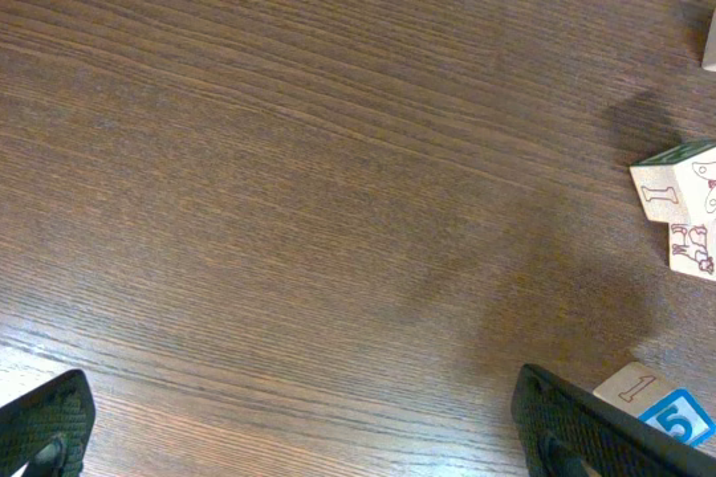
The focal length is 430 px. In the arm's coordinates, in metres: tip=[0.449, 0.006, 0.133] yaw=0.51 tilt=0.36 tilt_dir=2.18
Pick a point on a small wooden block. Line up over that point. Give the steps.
Small wooden block: pixel (680, 178)
Where the gripper would land: (314, 275)
Gap right in the image ≈ 0.167 m
Gap up in the image ≈ 0.052 m
Image right, in the arm's axes = (cos(yaw), sin(yaw)) = (cos(0.51), sin(0.51)) = (0.873, 0.488)
Image up, in the arm's axes = (-sin(yaw), cos(yaw)) = (-0.488, 0.873)
Move = gap right · image right + gap up · image up = 0.167 · (0.873, 0.488) + 0.052 · (-0.488, 0.873) = (0.120, 0.127) m
Goal = tip + move = (0.449, 0.006) + (0.120, 0.127) = (0.569, 0.133) m
Distance to move = √(0.120² + 0.127²) = 0.175 m
Lined up already (within 0.02 m)? 0.175 ≥ 0.02, so no
